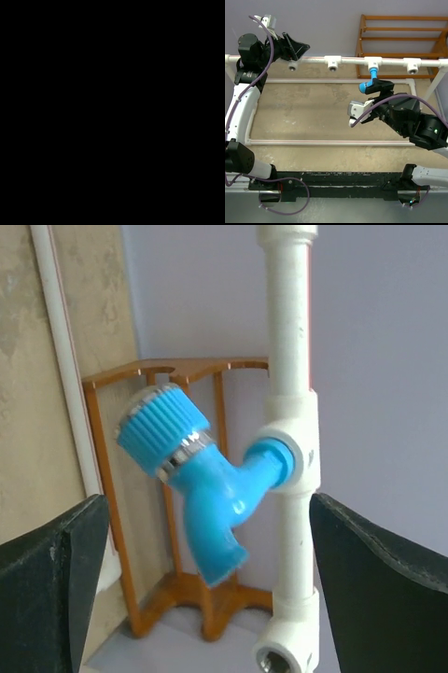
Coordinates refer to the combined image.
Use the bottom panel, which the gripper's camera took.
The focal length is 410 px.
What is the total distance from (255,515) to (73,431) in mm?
368

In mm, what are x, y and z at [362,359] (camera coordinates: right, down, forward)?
(202, -131, 605)

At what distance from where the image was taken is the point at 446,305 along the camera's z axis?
0.541 meters

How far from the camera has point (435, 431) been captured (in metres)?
0.599

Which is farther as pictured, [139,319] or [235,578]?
[235,578]

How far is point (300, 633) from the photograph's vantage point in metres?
0.273

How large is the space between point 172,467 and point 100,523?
1.70 inches

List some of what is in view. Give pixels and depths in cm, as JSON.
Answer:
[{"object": "blue tap", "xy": [211, 487], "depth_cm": 16.4}]

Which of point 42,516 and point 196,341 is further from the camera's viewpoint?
point 196,341

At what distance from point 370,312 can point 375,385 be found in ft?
0.342

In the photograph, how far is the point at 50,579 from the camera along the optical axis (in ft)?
0.302

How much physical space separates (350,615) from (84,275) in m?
0.632

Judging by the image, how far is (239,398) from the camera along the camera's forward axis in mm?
700

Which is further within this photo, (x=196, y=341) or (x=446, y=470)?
(x=196, y=341)

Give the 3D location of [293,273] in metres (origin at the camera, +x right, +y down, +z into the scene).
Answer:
(0.038, -0.096, 0.224)

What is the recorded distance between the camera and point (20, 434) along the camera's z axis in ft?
1.668

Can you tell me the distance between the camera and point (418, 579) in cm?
7.1

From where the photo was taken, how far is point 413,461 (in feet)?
2.055
